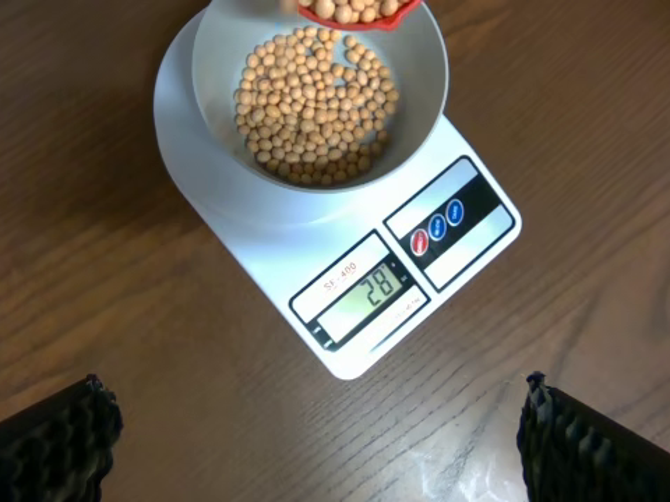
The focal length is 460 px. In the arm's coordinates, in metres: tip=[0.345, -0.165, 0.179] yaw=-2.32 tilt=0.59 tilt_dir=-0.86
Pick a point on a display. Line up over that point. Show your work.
Display: pixel (369, 293)
Where the gripper would land: (300, 347)
Error right in the picture: about 0.039 m
Error up in the picture: about 0.033 m
Picture right, in the arm's axes = (cos(yaw), sin(yaw)) = (cos(-2.32), sin(-2.32)) = (-0.681, -0.732)
Picture up, in the arm's axes = (-sin(yaw), cos(yaw)) = (0.732, -0.681)
Move = error right * picture right + error up * picture up = 0.039 * (-0.681, -0.732) + 0.033 * (0.732, -0.681) = (-0.002, -0.051) m
New position = tip + move = (0.345, -0.165) + (-0.002, -0.051) = (0.343, -0.216) m
Distance to move = sqrt((-0.002)^2 + (-0.051)^2) = 0.051 m
Already lined up (within 0.02 m)? 0.051 >= 0.02, so no
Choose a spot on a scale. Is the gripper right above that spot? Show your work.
Scale: pixel (292, 237)
Where the gripper would land: (300, 347)
Error right in the picture: about -0.006 m
Error up in the picture: about 0.062 m
Picture right, in the arm's axes = (cos(yaw), sin(yaw)) = (cos(-2.32), sin(-2.32)) = (-0.681, -0.732)
Picture up, in the arm's axes = (-sin(yaw), cos(yaw)) = (0.732, -0.681)
Move = error right * picture right + error up * picture up = -0.006 * (-0.681, -0.732) + 0.062 * (0.732, -0.681) = (0.049, -0.038) m
New position = tip + move = (0.345, -0.165) + (0.049, -0.038) = (0.394, -0.203) m
Distance to move = sqrt(0.049^2 + (-0.038)^2) = 0.062 m
Lined up (within 0.02 m)? 0.062 >= 0.02, so no
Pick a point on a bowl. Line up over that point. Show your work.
Bowl: pixel (420, 98)
Where the gripper would land: (300, 347)
Error right in the picture: about 0.058 m
Error up in the picture: about 0.129 m
Picture right, in the arm's axes = (cos(yaw), sin(yaw)) = (cos(-2.32), sin(-2.32)) = (-0.681, -0.732)
Picture up, in the arm's axes = (-sin(yaw), cos(yaw)) = (0.732, -0.681)
Move = error right * picture right + error up * picture up = 0.058 * (-0.681, -0.732) + 0.129 * (0.732, -0.681) = (0.055, -0.130) m
New position = tip + move = (0.345, -0.165) + (0.055, -0.130) = (0.400, -0.295) m
Distance to move = sqrt(0.055^2 + (-0.130)^2) = 0.141 m
Already lined up (within 0.02 m)? 0.141 >= 0.02, so no
